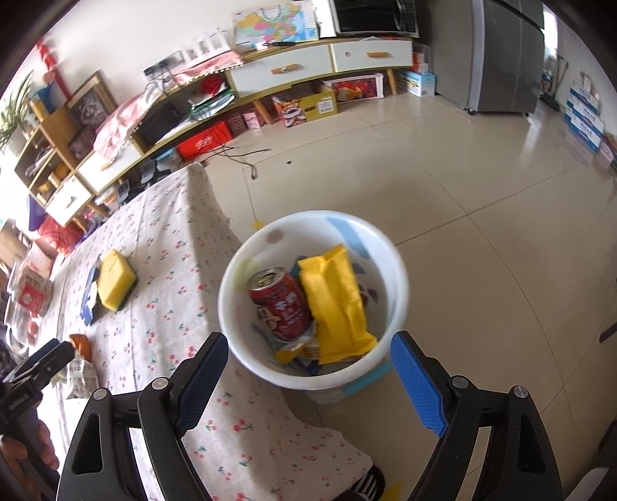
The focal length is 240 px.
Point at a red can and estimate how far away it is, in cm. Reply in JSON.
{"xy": [279, 298], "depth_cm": 25.6}
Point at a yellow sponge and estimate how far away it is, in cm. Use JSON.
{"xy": [116, 279], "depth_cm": 23.5}
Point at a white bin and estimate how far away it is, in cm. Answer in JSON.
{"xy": [303, 234], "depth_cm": 28.6}
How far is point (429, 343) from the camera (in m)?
0.45
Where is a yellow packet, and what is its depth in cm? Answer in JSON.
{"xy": [328, 282], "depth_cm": 25.6}
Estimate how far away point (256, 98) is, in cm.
87.1
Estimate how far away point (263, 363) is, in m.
0.21
